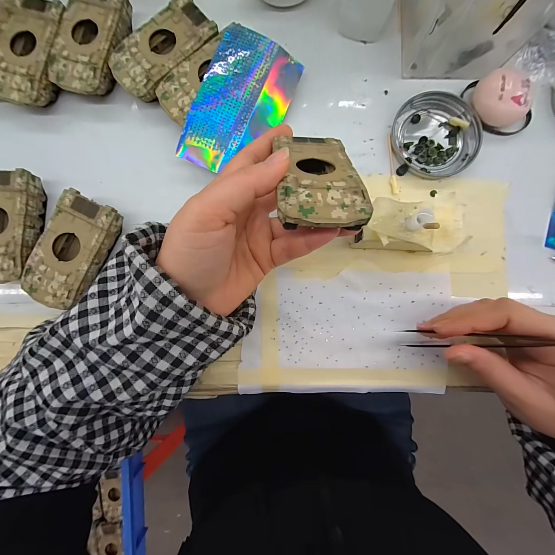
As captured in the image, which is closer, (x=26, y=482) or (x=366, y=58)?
(x=26, y=482)

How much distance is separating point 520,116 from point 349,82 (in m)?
0.155

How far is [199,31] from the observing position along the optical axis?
220mm

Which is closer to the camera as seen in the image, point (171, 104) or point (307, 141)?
point (307, 141)

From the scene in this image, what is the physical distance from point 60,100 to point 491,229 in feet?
1.421

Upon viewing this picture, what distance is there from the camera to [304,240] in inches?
6.07

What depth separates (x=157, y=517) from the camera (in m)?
0.588

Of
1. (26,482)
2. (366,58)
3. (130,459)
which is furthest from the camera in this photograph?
(130,459)

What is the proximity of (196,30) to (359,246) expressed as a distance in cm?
24.1

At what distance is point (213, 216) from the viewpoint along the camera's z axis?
0.403ft

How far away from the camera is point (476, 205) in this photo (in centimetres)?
23.3

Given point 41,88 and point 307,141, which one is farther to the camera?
point 41,88

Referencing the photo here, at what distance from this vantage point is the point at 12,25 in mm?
227

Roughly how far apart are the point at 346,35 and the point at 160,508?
93.8cm

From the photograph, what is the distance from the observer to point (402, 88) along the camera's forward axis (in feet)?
0.781

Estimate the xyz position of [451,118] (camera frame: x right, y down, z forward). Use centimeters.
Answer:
(16.5, -15.0, 23.4)

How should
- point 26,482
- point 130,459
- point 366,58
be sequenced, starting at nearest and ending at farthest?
point 26,482
point 366,58
point 130,459

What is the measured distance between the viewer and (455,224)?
0.197 metres

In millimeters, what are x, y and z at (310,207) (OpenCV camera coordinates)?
(17, -36, 127)

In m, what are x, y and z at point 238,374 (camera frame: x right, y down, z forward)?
(-0.035, 0.086, 0.221)

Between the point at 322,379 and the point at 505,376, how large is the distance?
0.127 metres

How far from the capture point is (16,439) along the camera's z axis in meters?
0.156

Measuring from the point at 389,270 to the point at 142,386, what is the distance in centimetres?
21.1
